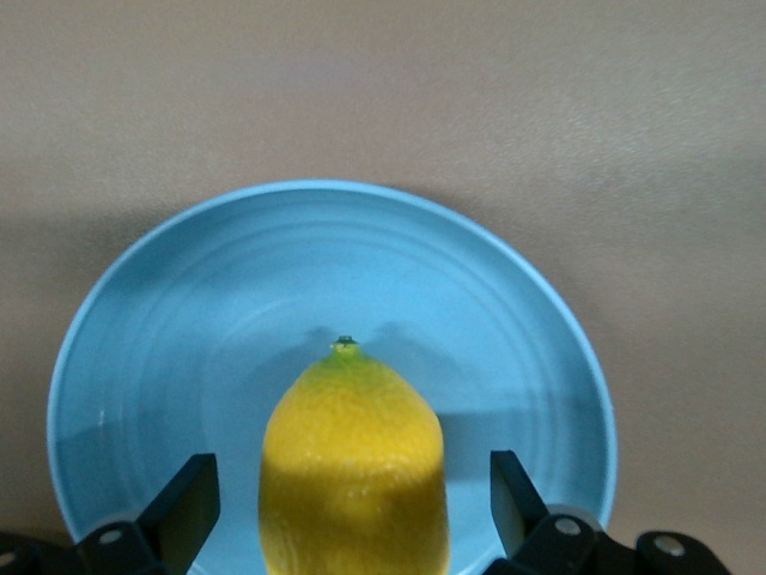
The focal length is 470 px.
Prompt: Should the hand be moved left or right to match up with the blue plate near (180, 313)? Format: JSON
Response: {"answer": "left"}

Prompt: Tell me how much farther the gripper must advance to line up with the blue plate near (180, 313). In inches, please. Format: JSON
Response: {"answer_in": 0.3}

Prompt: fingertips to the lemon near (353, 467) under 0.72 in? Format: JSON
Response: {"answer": false}

